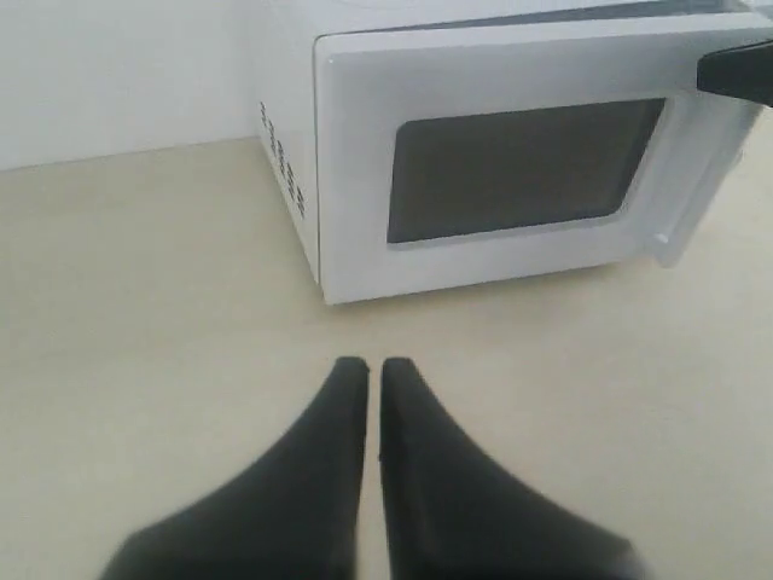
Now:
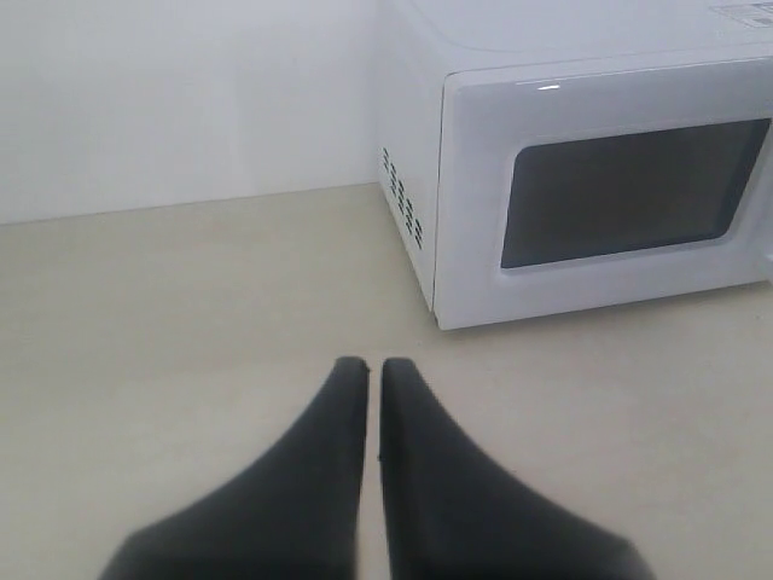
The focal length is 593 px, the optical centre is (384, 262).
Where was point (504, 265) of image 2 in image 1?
[390, 240]
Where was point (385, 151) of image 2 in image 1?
[263, 105]
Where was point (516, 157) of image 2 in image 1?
[397, 132]
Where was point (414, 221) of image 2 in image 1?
[296, 188]
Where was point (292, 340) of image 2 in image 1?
[166, 324]
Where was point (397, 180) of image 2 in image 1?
[277, 140]
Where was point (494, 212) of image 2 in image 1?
[377, 187]
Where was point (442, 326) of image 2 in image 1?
[329, 300]
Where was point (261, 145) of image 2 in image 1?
[119, 96]
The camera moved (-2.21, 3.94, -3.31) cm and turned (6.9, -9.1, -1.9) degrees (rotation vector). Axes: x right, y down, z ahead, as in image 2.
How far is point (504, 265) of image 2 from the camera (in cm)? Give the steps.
In image 1: (390, 240)
Lens distortion: small
Without the rotation = (390, 240) rotated by (-6.9, 9.1, 1.9) degrees = (485, 314)
Parallax in y = 314 - 265 = 49 px
Pixels from centre = 314 - 262 = 52 px
Depth = (focal length × move down - pixels from centre × move ahead) / parallax = (593 × 3.94 - 52 × (-3.31)) / 49 = (2336.42 - (-172.12)) / 49 = 2508.54 / 49 = 51.2 cm
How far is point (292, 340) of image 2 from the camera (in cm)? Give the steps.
In image 1: (166, 324)
Lens distortion: small
Without the rotation = (166, 324) rotated by (-6.9, 9.1, 1.9) degrees = (262, 388)
Parallax in y = 388 - 340 = 48 px
Pixels from centre = 388 - 262 = 126 px
Depth = (focal length × move down - pixels from centre × move ahead) / parallax = (593 × 3.94 - 126 × (-3.31)) / 48 = (2336.42 - (-417.06)) / 48 = 2753.48 / 48 = 57.4 cm
